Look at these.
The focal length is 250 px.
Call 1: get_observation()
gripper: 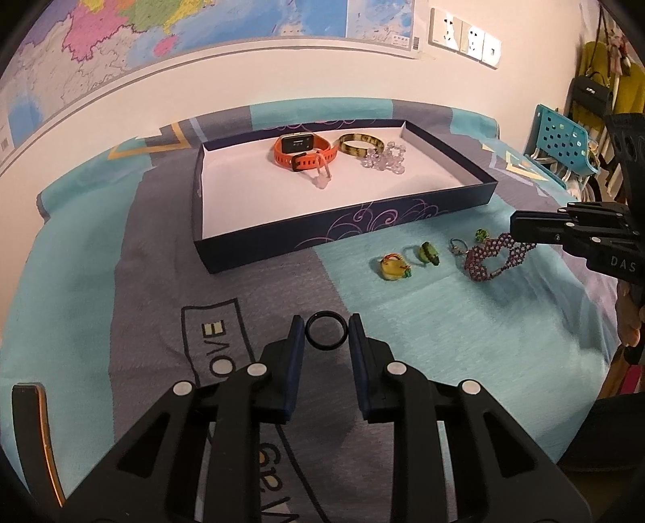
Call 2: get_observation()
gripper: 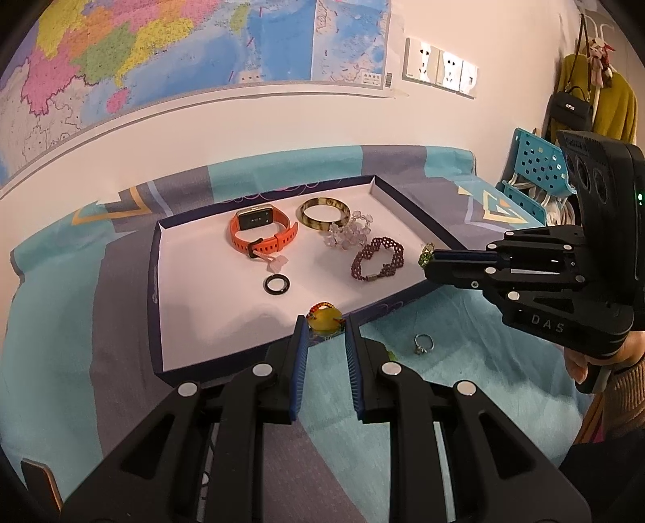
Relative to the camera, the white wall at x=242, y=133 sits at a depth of 30.8 cm.
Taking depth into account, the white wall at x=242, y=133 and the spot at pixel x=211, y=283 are 22.4 cm apart.
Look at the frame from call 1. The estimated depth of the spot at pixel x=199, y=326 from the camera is 13.5 cm.
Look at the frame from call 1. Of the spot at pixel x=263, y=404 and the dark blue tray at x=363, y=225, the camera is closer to the spot at pixel x=263, y=404.
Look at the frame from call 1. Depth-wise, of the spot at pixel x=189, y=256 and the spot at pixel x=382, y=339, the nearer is the spot at pixel x=382, y=339.
